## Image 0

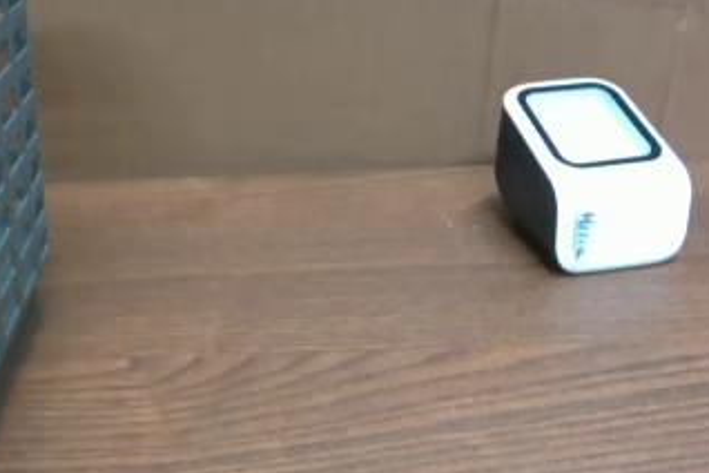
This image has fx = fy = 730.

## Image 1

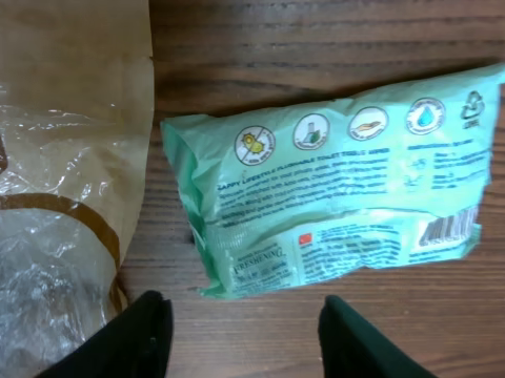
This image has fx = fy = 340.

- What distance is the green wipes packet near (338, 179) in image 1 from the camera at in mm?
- About 119 mm.
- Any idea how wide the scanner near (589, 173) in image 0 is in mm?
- About 122 mm.
